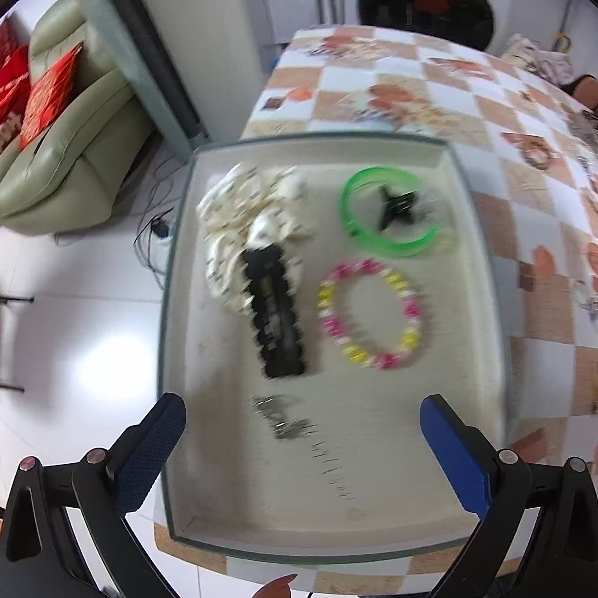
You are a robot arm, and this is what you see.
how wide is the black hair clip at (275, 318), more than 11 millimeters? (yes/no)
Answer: Yes
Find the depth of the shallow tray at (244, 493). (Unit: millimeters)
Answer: ~160 millimeters
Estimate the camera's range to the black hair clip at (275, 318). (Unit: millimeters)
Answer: ~174 millimeters
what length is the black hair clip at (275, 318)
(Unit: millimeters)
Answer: ~79 millimeters
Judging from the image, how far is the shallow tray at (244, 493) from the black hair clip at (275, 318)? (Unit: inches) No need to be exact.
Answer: ~5 inches
